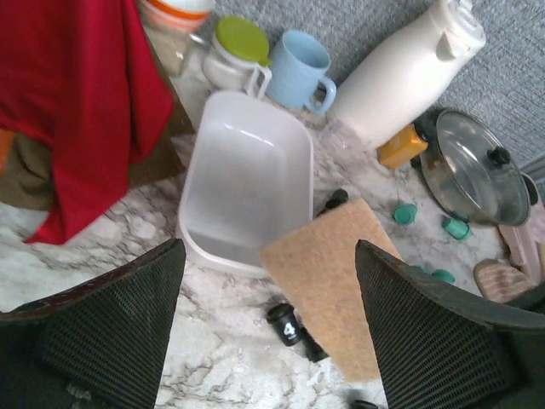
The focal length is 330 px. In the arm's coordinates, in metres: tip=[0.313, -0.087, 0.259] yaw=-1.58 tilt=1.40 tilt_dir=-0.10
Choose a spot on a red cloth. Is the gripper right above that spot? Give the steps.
Red cloth: at (83, 91)
Where the gripper would land: (155, 325)
Error right in the picture ~ -0.110 m
Error up in the picture ~ 0.167 m
Picture right, in the arm's axes = (cos(yaw), sin(yaw)) = (cos(-1.58), sin(-1.58)) = (-0.009, -1.000)
Picture up, in the arm's axes = (-sin(yaw), cos(yaw)) = (1.000, -0.009)
Move = error right * picture right + error up * picture up = -0.110 * (-0.009, -1.000) + 0.167 * (1.000, -0.009) = (0.168, 0.108) m
New position = tip + move = (0.313, -0.087) + (0.168, 0.108) = (0.481, 0.021) m
Distance to move = sqrt(0.168**2 + 0.108**2) = 0.200 m
Lined up (within 0.02 m)? 0.200 >= 0.02, so no
